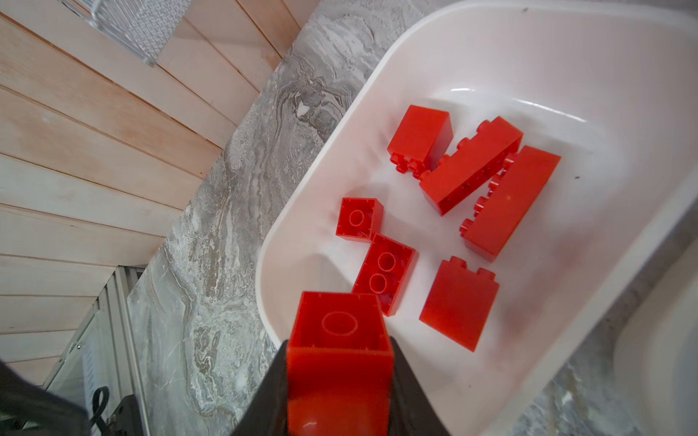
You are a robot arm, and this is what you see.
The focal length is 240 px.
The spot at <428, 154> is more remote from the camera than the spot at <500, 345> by 0.03 m.
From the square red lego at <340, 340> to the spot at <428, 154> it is 0.14 m.
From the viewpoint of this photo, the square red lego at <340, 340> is 0.08 m away.
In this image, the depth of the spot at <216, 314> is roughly 0.29 m.
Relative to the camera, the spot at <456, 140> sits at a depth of 0.20 m.
